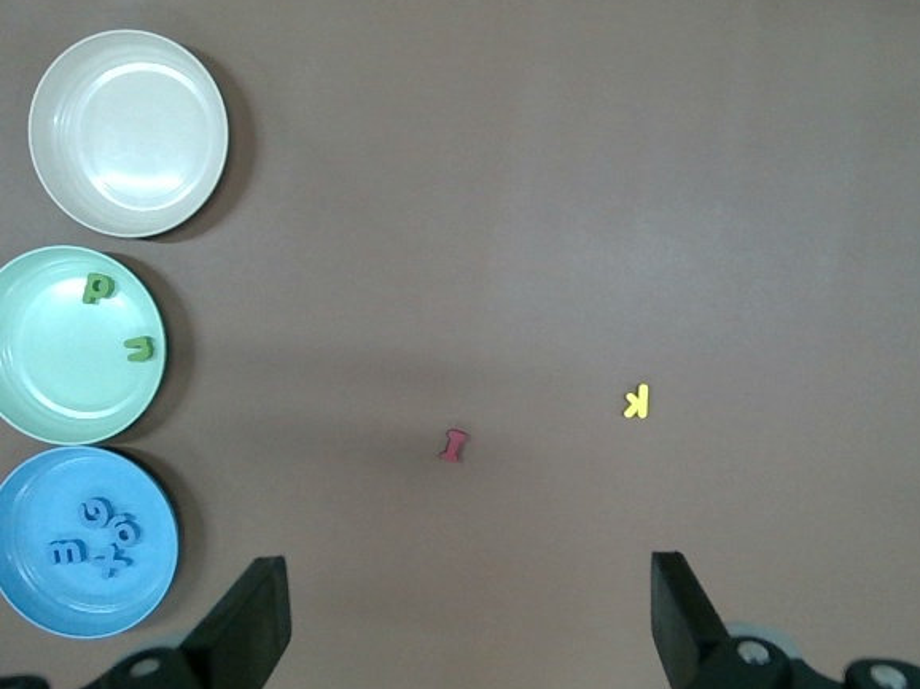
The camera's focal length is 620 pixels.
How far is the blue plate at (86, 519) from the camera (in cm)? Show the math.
True size ~ 19.4 cm
Edge pixels: (89, 447), (89, 637)
Apparent size = 637 - 447 = 190 px
Depth = focal length * true size / apparent size = 620 * 19.4 / 190 = 63.3 cm
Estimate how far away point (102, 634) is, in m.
0.621
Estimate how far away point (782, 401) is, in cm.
60.5
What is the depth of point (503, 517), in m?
0.623
